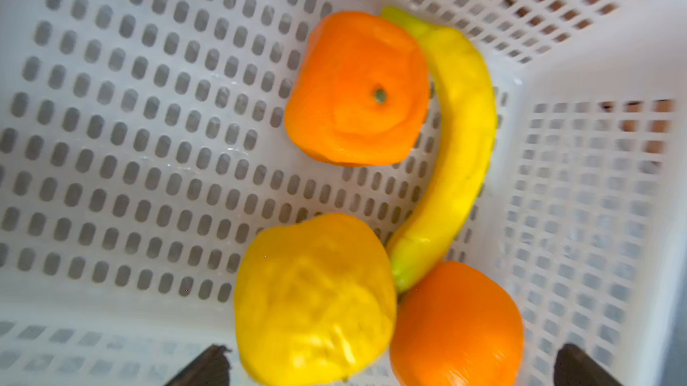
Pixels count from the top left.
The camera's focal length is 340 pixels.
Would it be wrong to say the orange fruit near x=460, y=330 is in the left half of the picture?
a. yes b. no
a.
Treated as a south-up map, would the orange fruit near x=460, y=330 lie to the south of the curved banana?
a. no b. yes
a.
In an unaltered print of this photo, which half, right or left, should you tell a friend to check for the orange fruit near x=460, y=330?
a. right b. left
a.
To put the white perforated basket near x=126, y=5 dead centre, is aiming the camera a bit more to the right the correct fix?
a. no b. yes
a.
